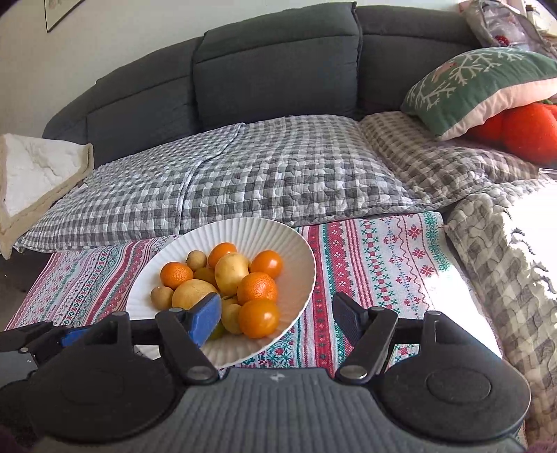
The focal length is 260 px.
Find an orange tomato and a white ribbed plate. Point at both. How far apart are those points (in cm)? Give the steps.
Orange tomato: pixel (258, 316), depth ≈ 19.4 cm
White ribbed plate: pixel (252, 235), depth ≈ 31.9 cm
Gap across the image ≈ 6.6 cm
Depth gap = 31.9 - 19.4 = 12.5 cm
Total distance = sqrt(gap across the image^2 + depth gap^2) = sqrt(6.6^2 + 12.5^2) = 14.1 cm
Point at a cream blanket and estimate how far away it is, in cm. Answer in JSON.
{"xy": [59, 164], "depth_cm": 86.0}
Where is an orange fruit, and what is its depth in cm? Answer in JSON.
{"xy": [174, 273], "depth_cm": 26.5}
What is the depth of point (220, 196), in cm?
39.9
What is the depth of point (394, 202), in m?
0.307
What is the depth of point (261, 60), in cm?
68.3
